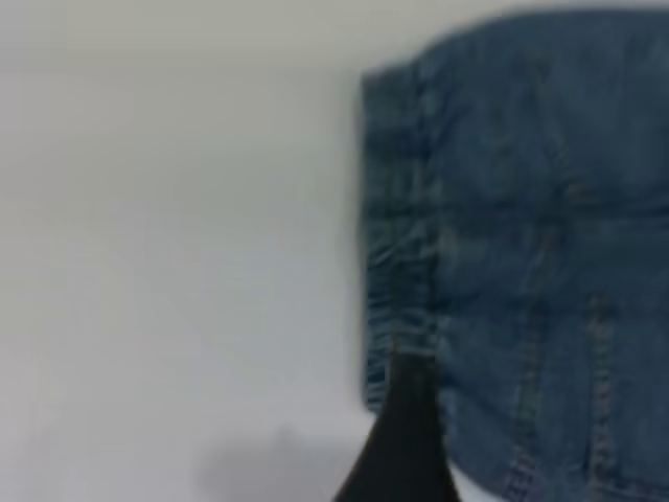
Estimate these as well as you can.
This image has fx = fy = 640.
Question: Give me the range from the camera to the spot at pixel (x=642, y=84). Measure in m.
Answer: ~0.464 metres

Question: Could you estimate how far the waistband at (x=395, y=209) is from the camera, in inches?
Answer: ~16.5 inches

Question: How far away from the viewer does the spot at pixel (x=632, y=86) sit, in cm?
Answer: ~46.3 centimetres

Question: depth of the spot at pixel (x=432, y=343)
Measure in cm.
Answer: ~39.0 centimetres

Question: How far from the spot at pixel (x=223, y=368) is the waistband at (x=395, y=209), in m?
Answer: ~0.149 metres

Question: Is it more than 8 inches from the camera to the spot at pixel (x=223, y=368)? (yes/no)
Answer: yes

